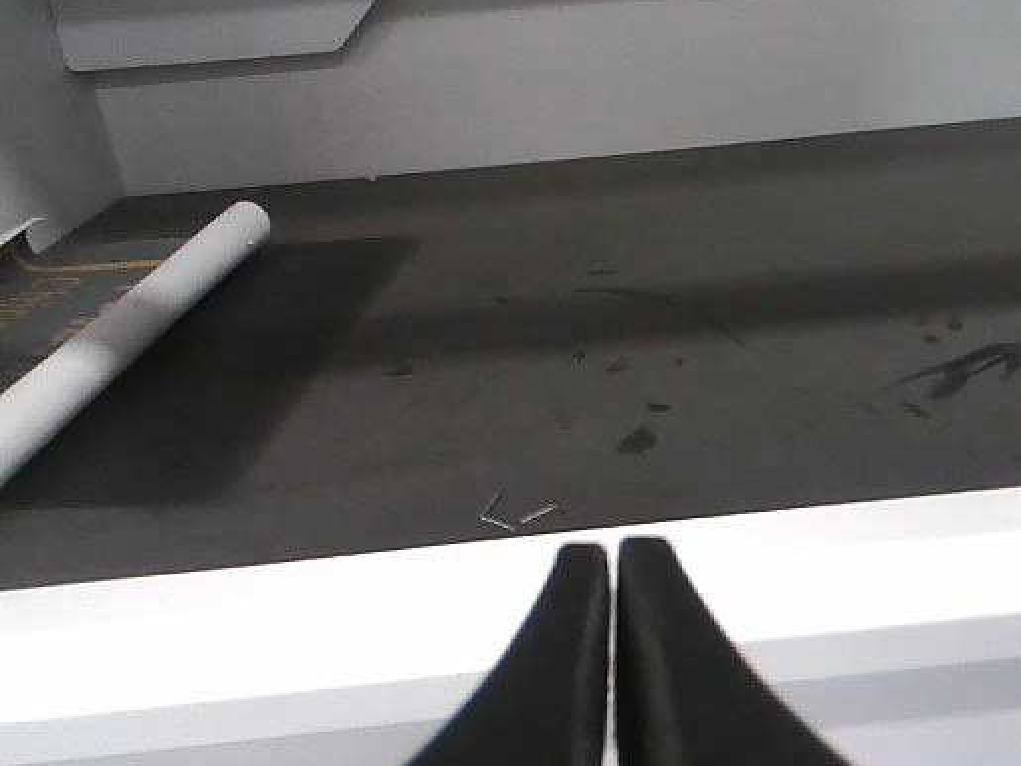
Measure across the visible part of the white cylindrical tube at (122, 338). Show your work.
True size ≈ 3.0 cm
Edge pixels: (101, 315), (137, 354)
Size in pixels = √((137 - 101)² + (354 - 315)²) = 53 px
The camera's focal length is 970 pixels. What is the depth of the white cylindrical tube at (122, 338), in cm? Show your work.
Distance = focal length × true size / size in pixels = 970 × 3.0 / 53 = 54.9 cm
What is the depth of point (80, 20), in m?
0.93
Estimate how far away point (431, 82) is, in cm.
99.3
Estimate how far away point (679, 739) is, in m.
0.07
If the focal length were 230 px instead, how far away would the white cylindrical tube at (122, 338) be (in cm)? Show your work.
Distance = focal length × true size / size in pixels = 230 × 3.0 / 53 = 13.0 cm
